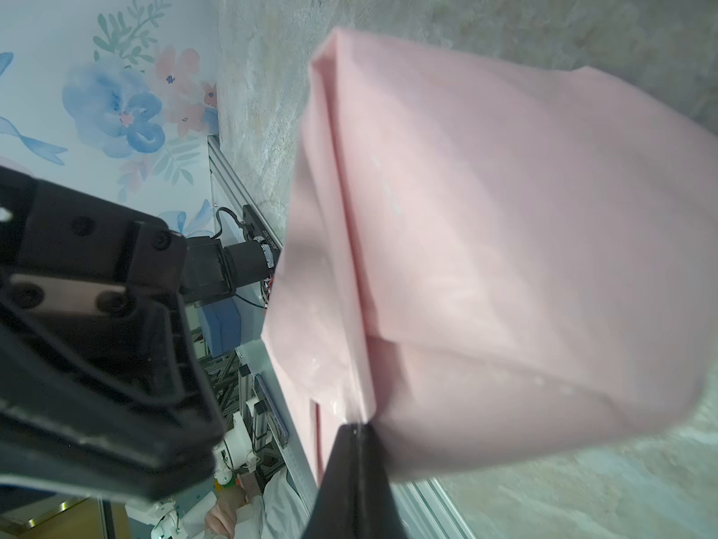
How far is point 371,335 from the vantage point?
7.0 cm

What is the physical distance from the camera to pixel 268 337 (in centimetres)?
11.8

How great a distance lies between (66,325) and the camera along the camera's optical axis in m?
0.092

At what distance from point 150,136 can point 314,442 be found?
64.6cm

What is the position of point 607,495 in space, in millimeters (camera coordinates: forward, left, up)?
(170, -138, -117)

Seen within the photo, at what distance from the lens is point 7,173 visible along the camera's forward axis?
3.59 inches

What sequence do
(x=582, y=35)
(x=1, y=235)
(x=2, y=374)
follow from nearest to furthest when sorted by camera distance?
(x=2, y=374) → (x=1, y=235) → (x=582, y=35)

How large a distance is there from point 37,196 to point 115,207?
0.067 feet

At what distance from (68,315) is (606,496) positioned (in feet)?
0.865

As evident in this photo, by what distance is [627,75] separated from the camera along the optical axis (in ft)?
0.403

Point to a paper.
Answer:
[530, 225]

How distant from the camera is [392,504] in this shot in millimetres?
63

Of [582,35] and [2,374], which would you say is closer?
[2,374]

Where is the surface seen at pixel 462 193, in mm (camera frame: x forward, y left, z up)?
(48, -16, 11)

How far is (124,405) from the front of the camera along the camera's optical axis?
63mm

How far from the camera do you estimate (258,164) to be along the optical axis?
445 mm

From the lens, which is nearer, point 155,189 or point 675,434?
point 675,434
